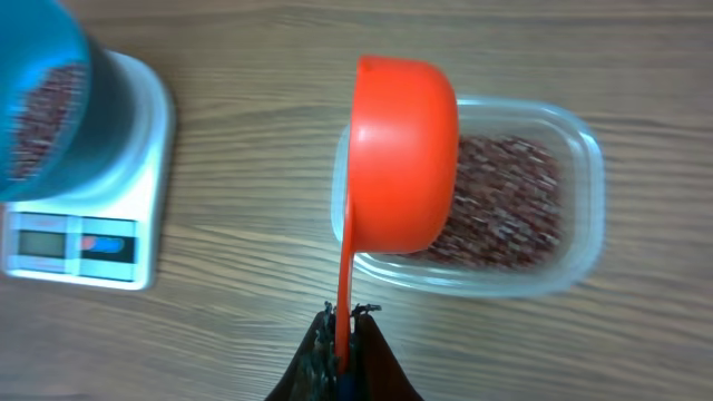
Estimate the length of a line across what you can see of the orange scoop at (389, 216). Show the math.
Real span ≈ 2.8 cm
Edges: (345, 213), (444, 221)
Apparent span = √((444 − 345)² + (221 − 213)²) = 99 px
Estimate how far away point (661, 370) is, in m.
0.246
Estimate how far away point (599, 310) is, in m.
0.259
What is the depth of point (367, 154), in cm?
9.0
